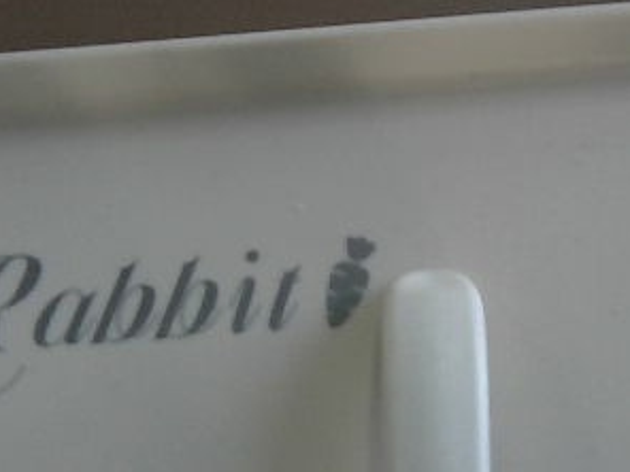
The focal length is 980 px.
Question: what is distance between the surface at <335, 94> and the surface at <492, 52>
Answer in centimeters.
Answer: about 3.1 cm

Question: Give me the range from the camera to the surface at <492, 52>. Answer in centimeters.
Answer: about 18.3 cm

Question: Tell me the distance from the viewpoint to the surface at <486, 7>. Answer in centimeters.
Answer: about 19.6 cm

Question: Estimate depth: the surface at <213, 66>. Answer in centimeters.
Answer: about 18.6 cm

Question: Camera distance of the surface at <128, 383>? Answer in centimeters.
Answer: about 17.8 cm

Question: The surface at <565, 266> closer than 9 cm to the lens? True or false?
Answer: false

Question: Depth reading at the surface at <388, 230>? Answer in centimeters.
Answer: about 18.2 cm

